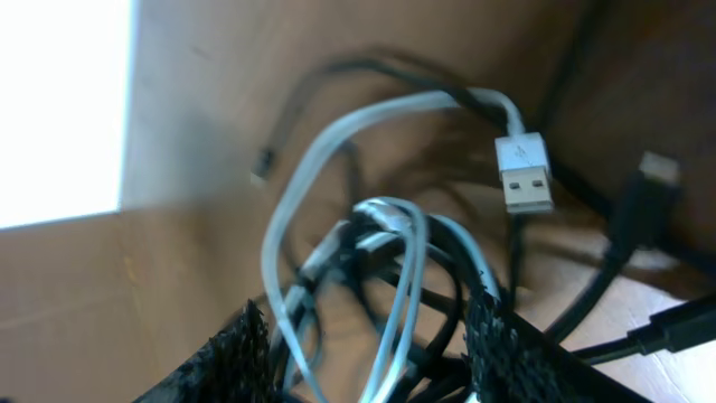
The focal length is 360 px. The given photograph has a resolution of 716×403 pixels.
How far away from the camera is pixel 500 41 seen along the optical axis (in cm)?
13.3

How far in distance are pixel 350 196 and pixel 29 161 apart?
0.788m

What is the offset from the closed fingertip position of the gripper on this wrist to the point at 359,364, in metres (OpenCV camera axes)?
(0.004, 0.070, 0.136)

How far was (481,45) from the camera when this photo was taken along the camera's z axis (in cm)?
13.8

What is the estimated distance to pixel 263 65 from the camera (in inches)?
10.39

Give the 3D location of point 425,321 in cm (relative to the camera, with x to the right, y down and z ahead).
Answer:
(3.5, 6.1, 18.0)

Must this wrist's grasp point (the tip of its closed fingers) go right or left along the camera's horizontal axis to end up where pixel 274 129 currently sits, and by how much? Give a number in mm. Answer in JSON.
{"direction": "left", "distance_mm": 58}

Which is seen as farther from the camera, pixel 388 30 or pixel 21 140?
pixel 21 140

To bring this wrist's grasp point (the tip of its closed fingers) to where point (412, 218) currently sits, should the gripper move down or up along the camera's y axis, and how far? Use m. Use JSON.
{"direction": "up", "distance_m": 0.027}

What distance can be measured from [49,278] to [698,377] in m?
1.096

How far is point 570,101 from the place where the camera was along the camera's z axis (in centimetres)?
11.9

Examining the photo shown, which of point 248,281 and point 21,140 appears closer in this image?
point 248,281

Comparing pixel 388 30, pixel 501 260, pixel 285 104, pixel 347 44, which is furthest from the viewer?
pixel 285 104

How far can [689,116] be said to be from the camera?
9.8cm

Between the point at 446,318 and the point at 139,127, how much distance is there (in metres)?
0.609

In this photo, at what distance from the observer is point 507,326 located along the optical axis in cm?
7.1

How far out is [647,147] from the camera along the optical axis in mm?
106

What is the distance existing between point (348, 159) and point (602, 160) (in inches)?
4.93

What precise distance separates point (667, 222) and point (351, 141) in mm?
141

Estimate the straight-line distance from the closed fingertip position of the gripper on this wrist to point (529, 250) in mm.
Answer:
80

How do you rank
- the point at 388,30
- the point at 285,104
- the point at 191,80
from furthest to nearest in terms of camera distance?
1. the point at 191,80
2. the point at 285,104
3. the point at 388,30

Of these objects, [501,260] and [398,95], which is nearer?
[501,260]

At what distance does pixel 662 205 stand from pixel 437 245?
74mm

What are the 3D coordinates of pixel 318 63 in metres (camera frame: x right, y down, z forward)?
(-0.021, -0.081, 0.215)

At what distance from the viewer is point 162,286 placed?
65.5cm

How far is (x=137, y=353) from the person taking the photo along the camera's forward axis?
854 mm

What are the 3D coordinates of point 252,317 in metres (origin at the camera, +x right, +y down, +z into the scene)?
(-0.025, 0.029, 0.090)
